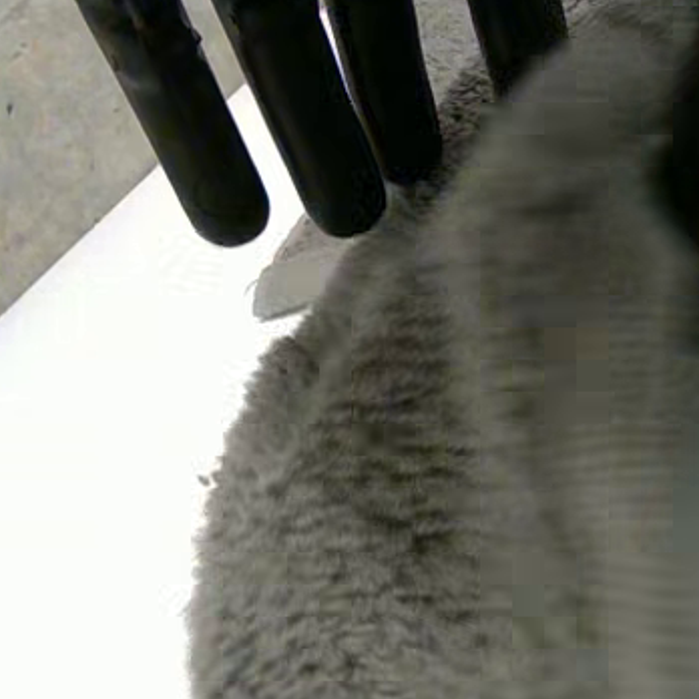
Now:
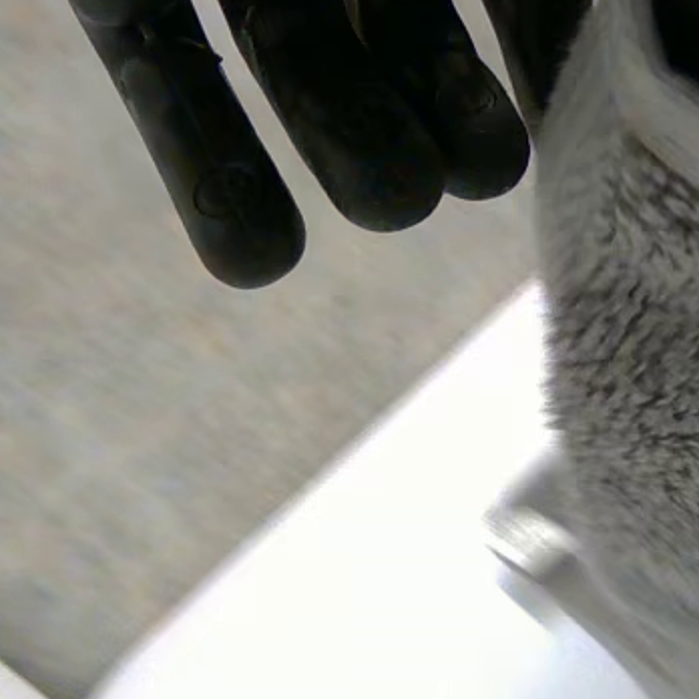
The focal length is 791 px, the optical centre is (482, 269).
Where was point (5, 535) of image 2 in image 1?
out of view
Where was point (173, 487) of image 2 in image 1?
out of view
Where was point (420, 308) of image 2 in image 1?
[111, 115]
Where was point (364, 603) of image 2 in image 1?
[4, 420]
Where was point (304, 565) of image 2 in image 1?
out of view
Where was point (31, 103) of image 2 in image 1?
out of view
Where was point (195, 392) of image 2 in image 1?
out of view
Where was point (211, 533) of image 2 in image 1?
out of view
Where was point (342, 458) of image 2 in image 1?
[34, 286]
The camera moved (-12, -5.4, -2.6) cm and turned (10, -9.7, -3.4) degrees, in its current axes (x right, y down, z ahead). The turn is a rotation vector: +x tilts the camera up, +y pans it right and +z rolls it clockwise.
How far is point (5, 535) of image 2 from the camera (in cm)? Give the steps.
In image 1: out of view, so can't triangulate
Depth by eye ≈ 57.0 cm
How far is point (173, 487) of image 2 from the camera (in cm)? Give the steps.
In image 1: out of view, so can't triangulate
Depth by eye ≈ 61.0 cm
